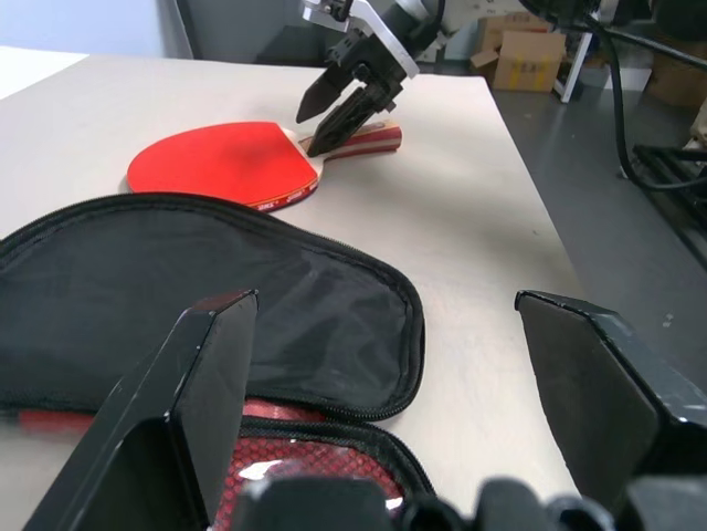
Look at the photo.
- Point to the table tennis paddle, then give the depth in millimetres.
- (221, 162), 393 mm
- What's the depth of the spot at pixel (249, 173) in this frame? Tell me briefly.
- Looks like 376 mm.
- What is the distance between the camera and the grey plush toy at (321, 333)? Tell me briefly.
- I don't see a grey plush toy.
